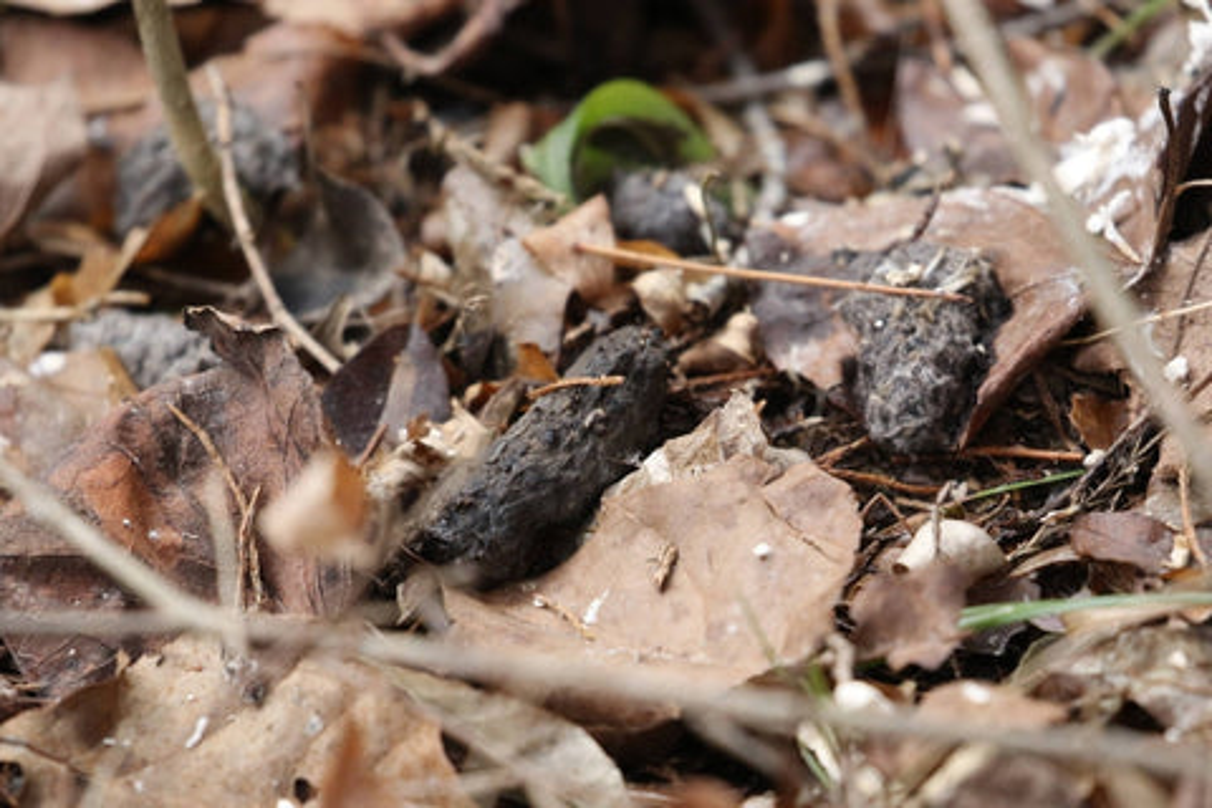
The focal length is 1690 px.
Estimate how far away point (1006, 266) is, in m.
0.298
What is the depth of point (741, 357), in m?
0.305
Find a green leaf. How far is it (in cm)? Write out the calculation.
Position in the image: (614, 137)
Opposite edges: (523, 162), (690, 119)
Size in the image = √((690 - 523)² + (162 - 119)²) = 172 px
True size ≈ 3.6 cm
Distance from the camera = focal length · true size / size in the image = 1690 · 3.6 / 172 = 35.4 cm
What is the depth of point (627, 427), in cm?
28.1
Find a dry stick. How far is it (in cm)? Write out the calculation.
Position in the image: (756, 273)
Opposite edges: (579, 248), (968, 299)
Size in the image = √((968 - 579)² + (299 - 248)²) = 392 px
True size ≈ 7.3 cm
Distance from the camera = focal length · true size / size in the image = 1690 · 7.3 / 392 = 31.5 cm
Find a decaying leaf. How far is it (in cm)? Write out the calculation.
Position in the image: (710, 582)
Opposite edges: (453, 637), (852, 501)
Size in the image = √((852 - 453)² + (637 - 501)²) = 422 px
True size ≈ 6.5 cm
Distance from the camera = focal length · true size / size in the image = 1690 · 6.5 / 422 = 26.0 cm
